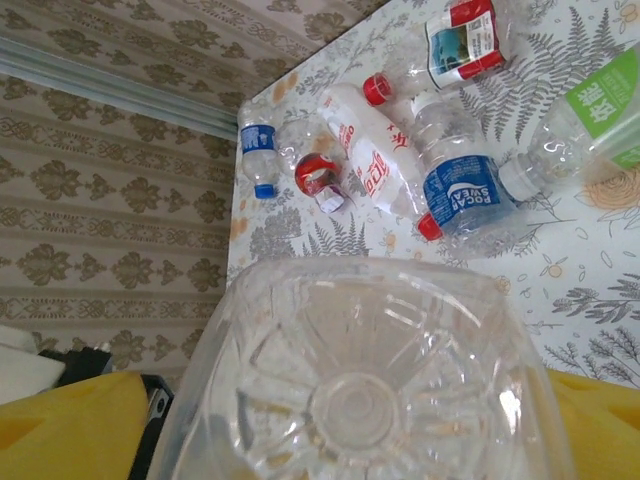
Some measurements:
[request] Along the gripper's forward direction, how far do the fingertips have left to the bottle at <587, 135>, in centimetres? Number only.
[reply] 17.9
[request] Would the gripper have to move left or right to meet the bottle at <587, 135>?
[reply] right
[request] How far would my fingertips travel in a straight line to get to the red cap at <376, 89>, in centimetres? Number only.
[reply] 39.2
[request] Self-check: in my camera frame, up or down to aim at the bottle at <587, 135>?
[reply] up
